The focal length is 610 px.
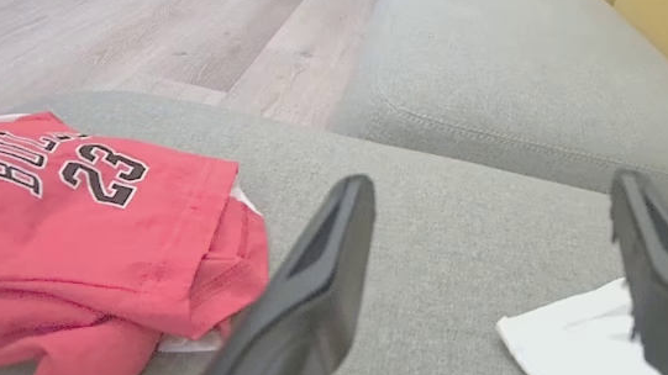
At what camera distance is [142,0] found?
1719 mm

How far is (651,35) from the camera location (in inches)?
47.85

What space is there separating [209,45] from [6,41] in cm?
39.6

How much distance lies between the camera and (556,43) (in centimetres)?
83.0

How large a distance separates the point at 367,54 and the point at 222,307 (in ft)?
1.90

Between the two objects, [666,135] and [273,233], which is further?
[666,135]

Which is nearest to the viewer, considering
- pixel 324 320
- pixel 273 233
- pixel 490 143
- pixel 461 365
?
pixel 324 320

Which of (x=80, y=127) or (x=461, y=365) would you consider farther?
(x=80, y=127)

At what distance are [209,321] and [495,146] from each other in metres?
0.43

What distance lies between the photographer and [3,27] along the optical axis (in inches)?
56.08

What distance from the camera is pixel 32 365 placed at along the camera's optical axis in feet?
0.88

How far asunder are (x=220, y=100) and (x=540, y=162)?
0.82 m

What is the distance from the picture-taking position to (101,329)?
25.1 cm

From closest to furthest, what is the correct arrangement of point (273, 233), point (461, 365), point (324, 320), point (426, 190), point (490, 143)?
1. point (324, 320)
2. point (461, 365)
3. point (273, 233)
4. point (426, 190)
5. point (490, 143)

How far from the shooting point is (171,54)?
57.26 inches

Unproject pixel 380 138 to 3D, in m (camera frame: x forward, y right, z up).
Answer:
(0.644, 0.050, 0.051)

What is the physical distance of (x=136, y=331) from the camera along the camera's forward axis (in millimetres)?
258

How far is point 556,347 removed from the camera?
0.29 metres

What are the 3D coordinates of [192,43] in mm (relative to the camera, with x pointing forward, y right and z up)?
(1537, -327, 345)

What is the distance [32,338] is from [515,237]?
25.8 centimetres

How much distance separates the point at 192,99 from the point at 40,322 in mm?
1076

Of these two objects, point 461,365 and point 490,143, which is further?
point 490,143

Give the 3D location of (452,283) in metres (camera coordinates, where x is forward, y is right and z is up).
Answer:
(0.331, 0.065, -0.053)
